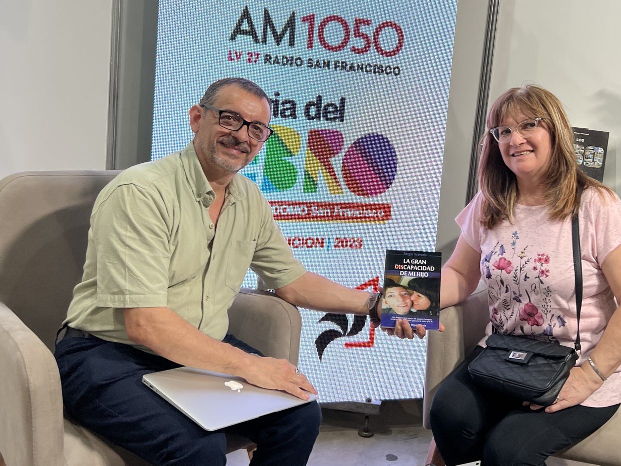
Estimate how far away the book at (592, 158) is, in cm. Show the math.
Edge pixels: (599, 130), (599, 182)
Actual span ~ 22.1 cm
Span in pixels = 182 - 130 = 52 px
Focal length ~ 650 px
Distance = focal length * actual span / span in pixels = 650 * 22.1 / 52 = 276.3 cm
